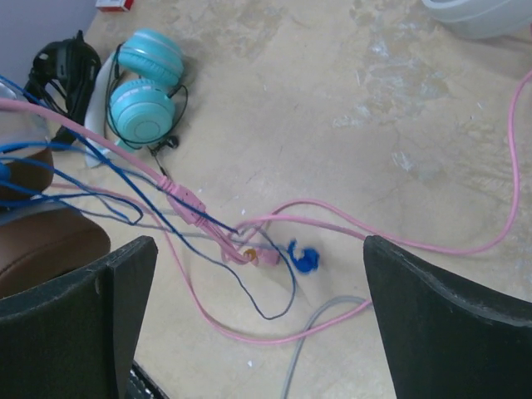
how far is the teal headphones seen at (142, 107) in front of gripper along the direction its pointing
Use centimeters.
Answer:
28.9 centimeters
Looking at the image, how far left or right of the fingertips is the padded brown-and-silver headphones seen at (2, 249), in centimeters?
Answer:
left 10.9 centimeters
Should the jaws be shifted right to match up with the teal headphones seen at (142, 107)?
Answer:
nope
